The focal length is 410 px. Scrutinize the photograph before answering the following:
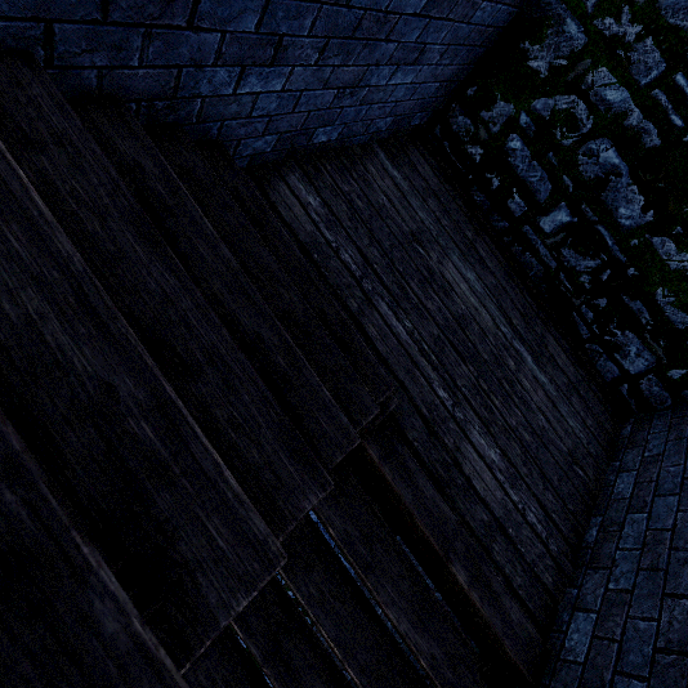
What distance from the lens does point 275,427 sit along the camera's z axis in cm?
145

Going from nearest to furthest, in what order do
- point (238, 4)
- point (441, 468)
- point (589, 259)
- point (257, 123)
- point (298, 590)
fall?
point (238, 4) < point (298, 590) < point (257, 123) < point (441, 468) < point (589, 259)

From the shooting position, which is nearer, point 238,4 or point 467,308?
point 238,4

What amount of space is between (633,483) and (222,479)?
393 cm

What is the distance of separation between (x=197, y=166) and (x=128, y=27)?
0.66m

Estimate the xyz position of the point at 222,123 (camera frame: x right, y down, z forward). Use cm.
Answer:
(-74, -135, 249)

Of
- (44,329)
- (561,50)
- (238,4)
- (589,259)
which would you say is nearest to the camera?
(44,329)

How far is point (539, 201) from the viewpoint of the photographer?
417 centimetres

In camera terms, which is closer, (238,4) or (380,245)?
(238,4)

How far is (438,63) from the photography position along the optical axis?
11.4ft

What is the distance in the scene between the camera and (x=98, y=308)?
112cm

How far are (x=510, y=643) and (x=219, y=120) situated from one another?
372 cm

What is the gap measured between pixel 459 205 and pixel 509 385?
2.08m

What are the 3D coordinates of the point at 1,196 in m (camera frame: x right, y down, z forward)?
(-0.90, -0.39, 1.10)

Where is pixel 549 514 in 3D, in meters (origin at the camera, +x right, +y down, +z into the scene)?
(1.68, 1.39, 3.38)

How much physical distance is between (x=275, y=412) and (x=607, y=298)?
407 cm

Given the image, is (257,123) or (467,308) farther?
(467,308)

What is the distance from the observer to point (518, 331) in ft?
13.5

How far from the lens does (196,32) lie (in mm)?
1839

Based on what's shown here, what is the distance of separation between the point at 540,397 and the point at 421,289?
1569 mm

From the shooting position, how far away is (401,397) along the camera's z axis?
3.02 m

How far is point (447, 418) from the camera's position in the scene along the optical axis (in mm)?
3178

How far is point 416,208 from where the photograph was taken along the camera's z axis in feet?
13.2
